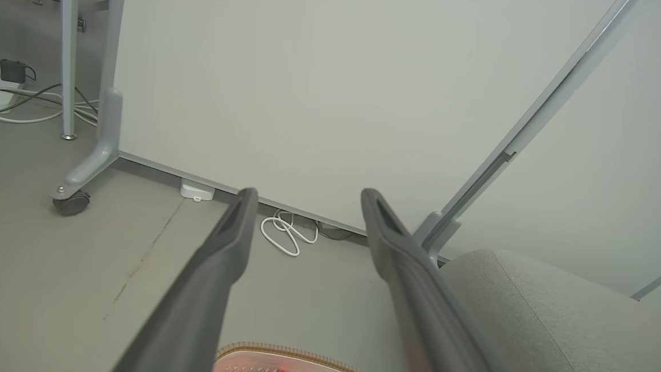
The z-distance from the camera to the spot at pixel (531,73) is 26 inches.
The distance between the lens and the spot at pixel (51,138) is 28 inches.
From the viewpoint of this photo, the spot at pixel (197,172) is 30 inches away.
